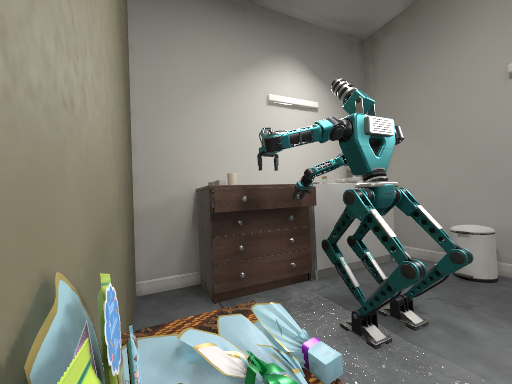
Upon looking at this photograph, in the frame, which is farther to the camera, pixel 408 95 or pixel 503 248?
pixel 408 95

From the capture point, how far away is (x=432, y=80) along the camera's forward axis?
210.8 cm

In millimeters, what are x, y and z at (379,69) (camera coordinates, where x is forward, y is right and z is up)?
(2580, 1391, 1379)

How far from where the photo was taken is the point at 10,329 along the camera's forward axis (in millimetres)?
177

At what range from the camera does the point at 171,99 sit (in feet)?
5.926

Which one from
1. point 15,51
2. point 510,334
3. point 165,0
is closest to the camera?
point 15,51

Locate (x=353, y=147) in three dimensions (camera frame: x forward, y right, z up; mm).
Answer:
(1118, 476, 217)

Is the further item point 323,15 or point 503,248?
point 323,15

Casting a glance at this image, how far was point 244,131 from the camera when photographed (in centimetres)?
206.2

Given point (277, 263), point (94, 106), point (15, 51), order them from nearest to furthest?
point (15, 51) → point (94, 106) → point (277, 263)

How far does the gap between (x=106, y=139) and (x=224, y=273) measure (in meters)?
1.103

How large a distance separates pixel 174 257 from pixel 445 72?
278.5cm

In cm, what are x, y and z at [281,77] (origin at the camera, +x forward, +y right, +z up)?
(225.5, 25.1, 112.7)

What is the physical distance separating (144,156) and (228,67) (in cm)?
106.8

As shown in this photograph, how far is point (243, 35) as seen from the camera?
2097 mm

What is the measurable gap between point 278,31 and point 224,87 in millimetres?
877

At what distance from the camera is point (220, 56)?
1994 millimetres

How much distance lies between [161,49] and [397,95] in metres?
2.309

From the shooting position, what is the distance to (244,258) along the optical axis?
1.543 meters

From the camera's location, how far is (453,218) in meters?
1.993

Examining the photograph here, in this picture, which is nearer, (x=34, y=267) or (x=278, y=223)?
(x=34, y=267)

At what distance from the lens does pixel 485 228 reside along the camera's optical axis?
1.639 metres

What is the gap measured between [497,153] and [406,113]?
2.743 feet
